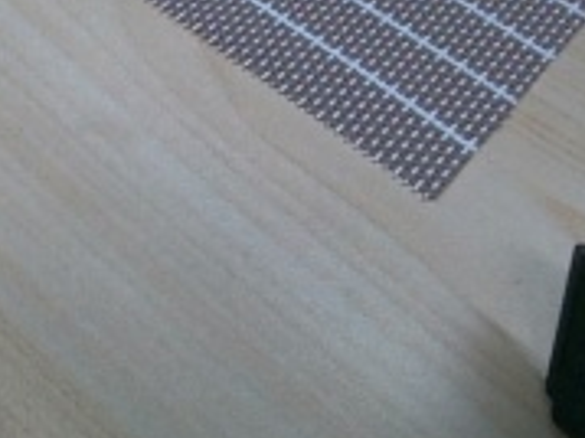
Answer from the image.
[INFO] camera-to-point at (x=14, y=102) distance (m): 0.113
[INFO] the point at (x=567, y=31) depth (m): 0.138
[INFO] Euclidean distance the point at (x=472, y=263) to the point at (x=14, y=102) (m): 0.077
[INFO] the point at (x=465, y=400) range from camera (m): 0.106
[INFO] camera depth of the point at (x=142, y=24) (m): 0.124
[INFO] sensor-to-point at (x=171, y=44) distance (m): 0.123
[INFO] camera range to the point at (x=210, y=1) (m): 0.128
[INFO] the point at (x=472, y=263) distance to camera (m): 0.115
